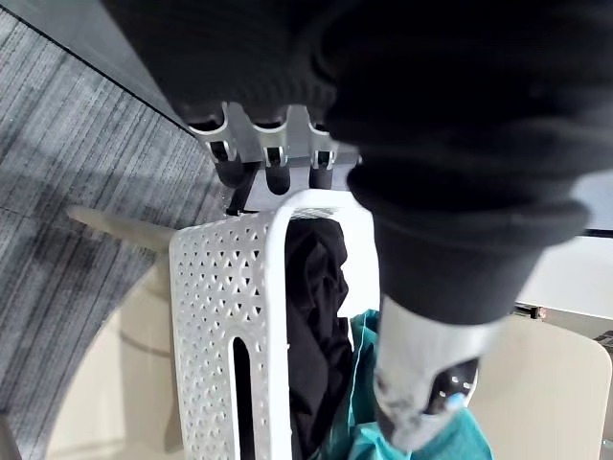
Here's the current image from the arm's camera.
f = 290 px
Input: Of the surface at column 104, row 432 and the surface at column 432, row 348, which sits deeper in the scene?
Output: The surface at column 104, row 432
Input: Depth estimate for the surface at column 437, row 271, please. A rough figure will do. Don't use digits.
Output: Fifty-six millimetres
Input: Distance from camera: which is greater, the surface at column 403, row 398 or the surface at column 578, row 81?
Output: The surface at column 403, row 398
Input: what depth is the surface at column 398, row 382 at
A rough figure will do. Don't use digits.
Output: Seventy-two millimetres
